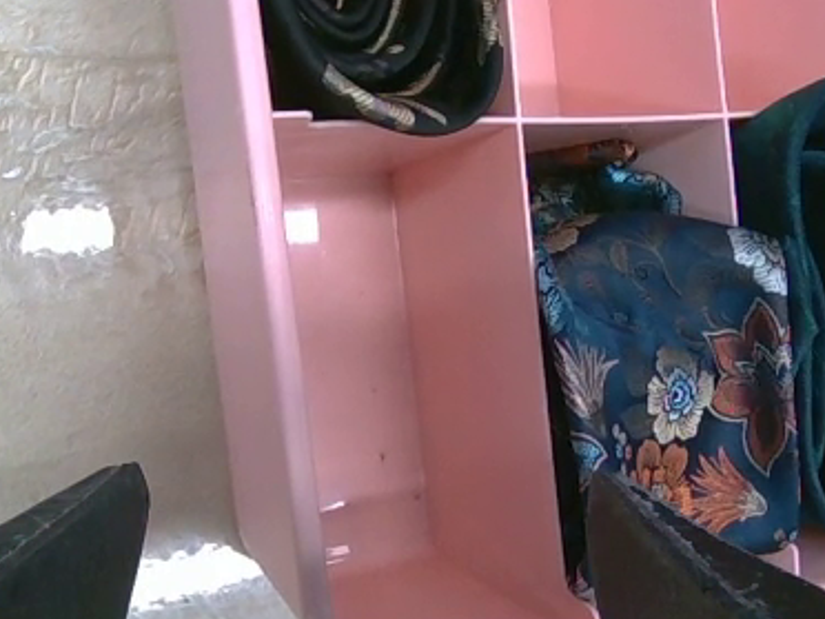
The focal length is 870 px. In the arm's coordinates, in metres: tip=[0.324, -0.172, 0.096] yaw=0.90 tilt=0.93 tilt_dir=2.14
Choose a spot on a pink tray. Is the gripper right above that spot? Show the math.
Pink tray: at (389, 524)
Spot straight below the gripper: (251, 450)
Offset right in the picture ~ 0.041 m
Offset up in the picture ~ -0.022 m
Picture right, in the arm's axes = (cos(yaw), sin(yaw)) = (cos(0.90), sin(0.90)) = (0.622, 0.783)
Picture up, in the arm's axes = (-sin(yaw), cos(yaw)) = (-0.783, 0.622)
Move = offset right * picture right + offset up * picture up = 0.041 * (0.622, 0.783) + (-0.022) * (-0.783, 0.622) = (0.043, 0.018) m
Target = tip + move = (0.324, -0.172) + (0.043, 0.018) = (0.367, -0.154) m
Length of the move = sqrt(0.043**2 + 0.018**2) = 0.047 m
Lined up (within 0.02 m)? 0.047 >= 0.02, so no
